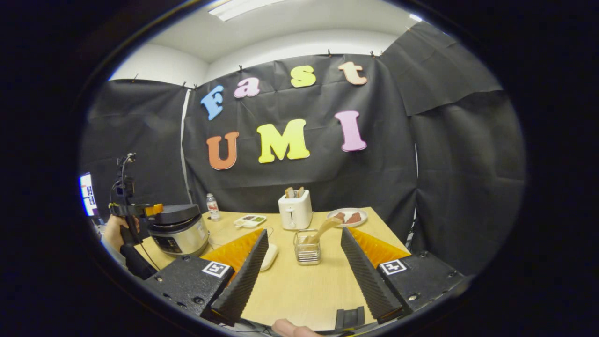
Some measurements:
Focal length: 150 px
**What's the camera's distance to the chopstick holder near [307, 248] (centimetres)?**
Maybe 39.1 cm.

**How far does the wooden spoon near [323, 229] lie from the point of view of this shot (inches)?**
The wooden spoon near [323, 229] sits about 14.5 in away.

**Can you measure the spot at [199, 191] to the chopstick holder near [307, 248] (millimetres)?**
Around 1195 mm, point to point.

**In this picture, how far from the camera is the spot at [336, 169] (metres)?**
0.942 m, roughly.

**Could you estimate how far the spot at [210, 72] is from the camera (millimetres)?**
I'd say 1347 mm.

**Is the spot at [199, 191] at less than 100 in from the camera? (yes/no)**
yes

